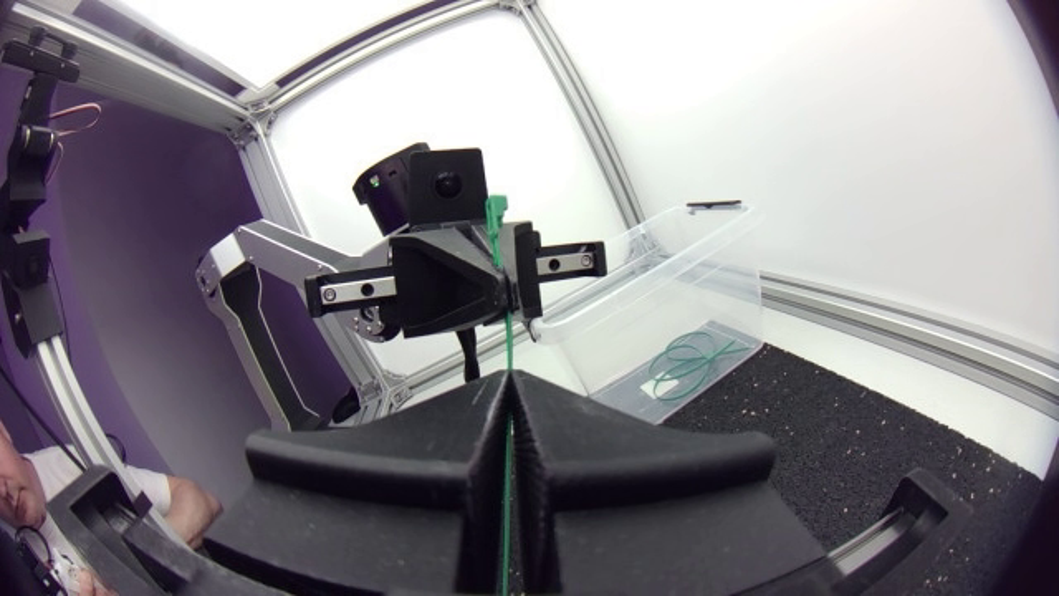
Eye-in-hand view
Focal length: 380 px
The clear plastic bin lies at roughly 35.0cm from the camera.
